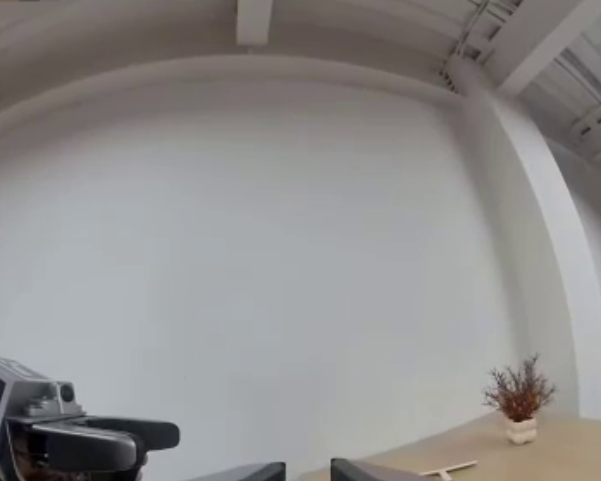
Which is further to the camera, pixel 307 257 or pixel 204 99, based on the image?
pixel 204 99

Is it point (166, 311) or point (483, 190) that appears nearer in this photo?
point (166, 311)

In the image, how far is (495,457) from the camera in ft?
1.521

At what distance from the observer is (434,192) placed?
4.021 ft

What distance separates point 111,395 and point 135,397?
0.306ft

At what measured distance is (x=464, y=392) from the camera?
33.51 inches

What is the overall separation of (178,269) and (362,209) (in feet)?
2.482

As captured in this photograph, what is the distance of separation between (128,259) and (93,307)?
0.703ft

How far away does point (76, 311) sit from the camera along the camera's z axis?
0.761 m

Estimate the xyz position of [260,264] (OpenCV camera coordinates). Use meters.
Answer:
(-0.142, 0.083, 0.933)

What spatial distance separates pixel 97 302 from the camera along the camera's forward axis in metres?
0.787

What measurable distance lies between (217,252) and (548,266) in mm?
1446

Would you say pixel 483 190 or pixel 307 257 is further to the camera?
pixel 483 190

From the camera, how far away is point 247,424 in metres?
0.698

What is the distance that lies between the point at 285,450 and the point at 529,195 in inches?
62.17

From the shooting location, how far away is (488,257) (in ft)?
3.741

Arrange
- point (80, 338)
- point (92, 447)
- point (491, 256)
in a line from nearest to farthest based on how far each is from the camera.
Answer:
point (92, 447)
point (80, 338)
point (491, 256)

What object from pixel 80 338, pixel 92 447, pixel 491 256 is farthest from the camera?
pixel 491 256

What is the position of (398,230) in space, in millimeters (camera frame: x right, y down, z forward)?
(416, -56, 1095)

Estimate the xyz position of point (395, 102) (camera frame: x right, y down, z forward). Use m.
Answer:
(0.521, -0.810, 1.449)

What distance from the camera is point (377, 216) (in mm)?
1102

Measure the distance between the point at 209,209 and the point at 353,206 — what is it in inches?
22.57

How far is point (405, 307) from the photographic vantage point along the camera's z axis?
0.958 m
